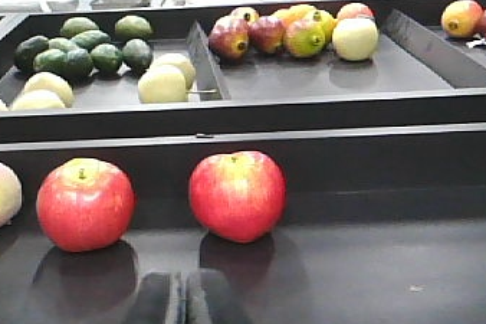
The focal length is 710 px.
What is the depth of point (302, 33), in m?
1.345
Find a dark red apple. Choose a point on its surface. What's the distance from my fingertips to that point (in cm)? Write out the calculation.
Where the fingertips would meet: at (182, 323), depth: about 12.0 cm
Dark red apple: at (237, 189), depth: about 69.2 cm
Forward = object depth - fingertip depth = 69.2 - 12.0 = 57.2 cm
Right of the fingertips: about 5.4 cm
Down from the fingertips: about 1.3 cm
Total distance = sqrt(forward^2 + right^2 + down^2) = sqrt(57.2^2 + 5.4^2 + 1.3^2) = 57.5 cm
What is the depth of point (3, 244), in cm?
75.5
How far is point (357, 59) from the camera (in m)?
1.325
